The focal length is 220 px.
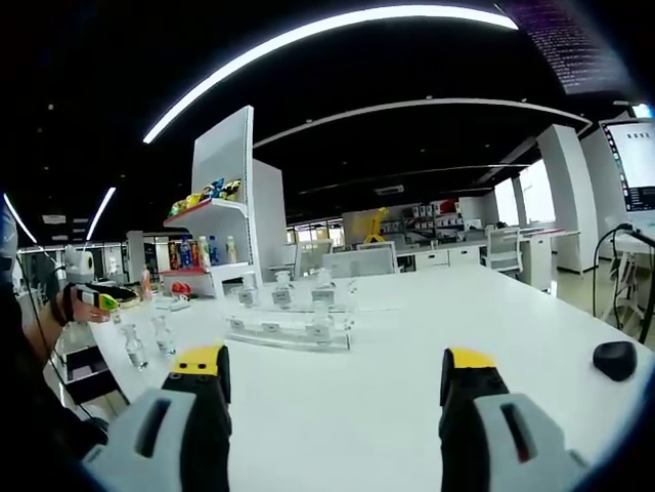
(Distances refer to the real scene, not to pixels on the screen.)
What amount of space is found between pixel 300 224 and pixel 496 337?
5752 millimetres

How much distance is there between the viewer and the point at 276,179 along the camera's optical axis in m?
3.892

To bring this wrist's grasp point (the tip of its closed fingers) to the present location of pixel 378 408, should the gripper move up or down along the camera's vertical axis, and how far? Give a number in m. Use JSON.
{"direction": "down", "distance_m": 0.144}

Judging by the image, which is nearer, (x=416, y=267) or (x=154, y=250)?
(x=416, y=267)

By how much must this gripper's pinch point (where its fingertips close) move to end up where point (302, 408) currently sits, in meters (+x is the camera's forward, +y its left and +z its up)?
(0.096, 0.056, -0.156)

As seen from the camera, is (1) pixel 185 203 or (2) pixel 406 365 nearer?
(2) pixel 406 365

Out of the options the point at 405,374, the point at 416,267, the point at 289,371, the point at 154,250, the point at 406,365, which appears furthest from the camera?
the point at 154,250

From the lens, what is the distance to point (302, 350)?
0.405m

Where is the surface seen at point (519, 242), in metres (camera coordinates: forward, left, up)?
(1.878, -2.165, 0.059)

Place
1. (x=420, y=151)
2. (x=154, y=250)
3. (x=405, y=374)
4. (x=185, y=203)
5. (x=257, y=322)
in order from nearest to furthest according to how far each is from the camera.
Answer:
(x=405, y=374)
(x=257, y=322)
(x=185, y=203)
(x=420, y=151)
(x=154, y=250)

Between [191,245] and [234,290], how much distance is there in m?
0.472

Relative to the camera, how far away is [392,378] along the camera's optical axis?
272mm

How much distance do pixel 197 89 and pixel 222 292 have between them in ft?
6.228

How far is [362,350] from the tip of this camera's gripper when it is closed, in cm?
29.4

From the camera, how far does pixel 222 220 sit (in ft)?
4.303

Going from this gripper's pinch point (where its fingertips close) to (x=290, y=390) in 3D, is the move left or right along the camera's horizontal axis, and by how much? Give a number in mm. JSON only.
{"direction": "left", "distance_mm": 80}

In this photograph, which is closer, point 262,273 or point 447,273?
point 447,273

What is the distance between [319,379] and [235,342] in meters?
0.269

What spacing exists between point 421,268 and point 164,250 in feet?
28.705

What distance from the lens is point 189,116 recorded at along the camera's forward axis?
6.547ft

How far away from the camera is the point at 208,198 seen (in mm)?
1086

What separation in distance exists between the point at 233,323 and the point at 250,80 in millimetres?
2575

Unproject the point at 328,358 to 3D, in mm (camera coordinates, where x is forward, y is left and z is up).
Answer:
(365, 16, -206)

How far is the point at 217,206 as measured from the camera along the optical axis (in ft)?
3.580

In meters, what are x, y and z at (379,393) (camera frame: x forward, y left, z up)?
(0.242, -0.058, -0.198)

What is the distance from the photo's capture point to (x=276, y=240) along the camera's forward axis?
3650mm

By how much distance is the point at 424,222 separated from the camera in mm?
5670
